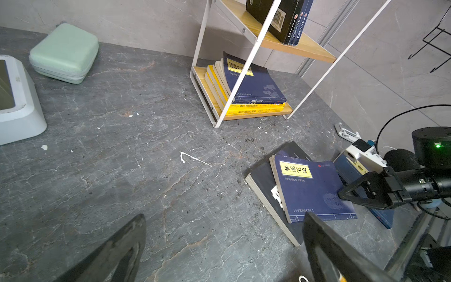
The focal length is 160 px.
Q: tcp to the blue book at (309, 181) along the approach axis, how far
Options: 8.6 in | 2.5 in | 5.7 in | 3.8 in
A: 8.6 in
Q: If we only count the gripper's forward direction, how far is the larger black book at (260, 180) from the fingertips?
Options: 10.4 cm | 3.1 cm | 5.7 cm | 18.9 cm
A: 18.9 cm
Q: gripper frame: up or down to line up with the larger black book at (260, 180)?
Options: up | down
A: down
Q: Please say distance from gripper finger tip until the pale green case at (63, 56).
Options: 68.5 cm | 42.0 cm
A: 42.0 cm
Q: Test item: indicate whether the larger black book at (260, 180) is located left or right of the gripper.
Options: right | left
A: right
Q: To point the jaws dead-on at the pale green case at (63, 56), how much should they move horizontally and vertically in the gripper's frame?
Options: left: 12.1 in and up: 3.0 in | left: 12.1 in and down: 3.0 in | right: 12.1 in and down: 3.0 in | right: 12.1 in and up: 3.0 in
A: left: 12.1 in and up: 3.0 in
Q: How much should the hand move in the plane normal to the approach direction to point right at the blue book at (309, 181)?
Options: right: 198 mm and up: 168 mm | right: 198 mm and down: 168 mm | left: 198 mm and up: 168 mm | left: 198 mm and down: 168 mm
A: right: 198 mm and down: 168 mm
